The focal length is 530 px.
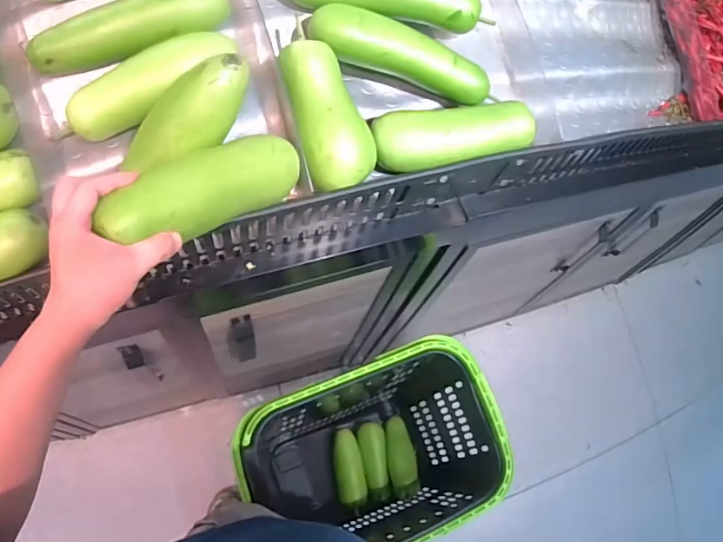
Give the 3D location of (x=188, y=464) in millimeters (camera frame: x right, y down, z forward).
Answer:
(-463, 538, 1345)

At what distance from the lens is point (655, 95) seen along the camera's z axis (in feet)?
2.649

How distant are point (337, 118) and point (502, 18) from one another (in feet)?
1.047

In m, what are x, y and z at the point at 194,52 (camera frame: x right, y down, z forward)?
(-0.159, -0.231, 0.502)

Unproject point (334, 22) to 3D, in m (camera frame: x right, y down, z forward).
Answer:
(-0.013, -0.278, 0.555)

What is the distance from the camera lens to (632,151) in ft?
2.532

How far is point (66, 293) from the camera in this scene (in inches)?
13.87

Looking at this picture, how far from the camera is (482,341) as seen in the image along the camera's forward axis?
1.607 metres

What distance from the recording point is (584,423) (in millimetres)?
1626

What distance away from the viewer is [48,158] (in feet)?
1.703

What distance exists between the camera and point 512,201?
759mm

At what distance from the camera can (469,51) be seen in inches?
27.08

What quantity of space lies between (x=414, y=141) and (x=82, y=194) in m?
0.369

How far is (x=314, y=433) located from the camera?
1360 millimetres
